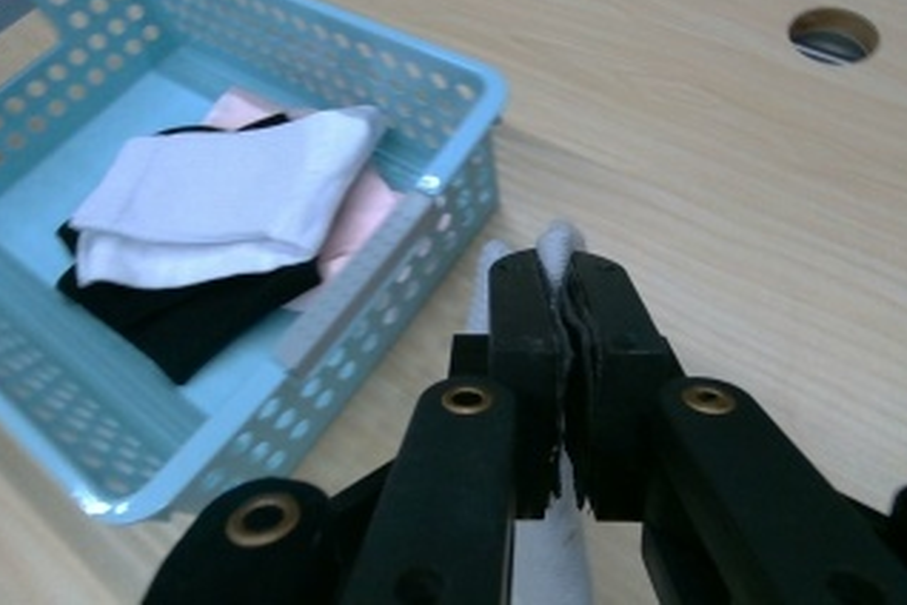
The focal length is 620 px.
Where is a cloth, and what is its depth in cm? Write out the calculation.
Position in the image: (212, 206)
Opposite edges: (73, 224), (349, 184)
Span in the image = sqrt((349 - 73)^2 + (224 - 184)^2) = 279 px
Actual span: about 12.7 cm
Distance from the camera = focal length * actual span / span in the image = 620 * 12.7 / 279 = 28.2 cm
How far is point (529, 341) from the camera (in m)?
0.081
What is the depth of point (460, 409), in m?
0.070
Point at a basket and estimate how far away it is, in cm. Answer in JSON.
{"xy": [172, 27], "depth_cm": 40.2}
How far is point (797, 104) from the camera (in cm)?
33.6
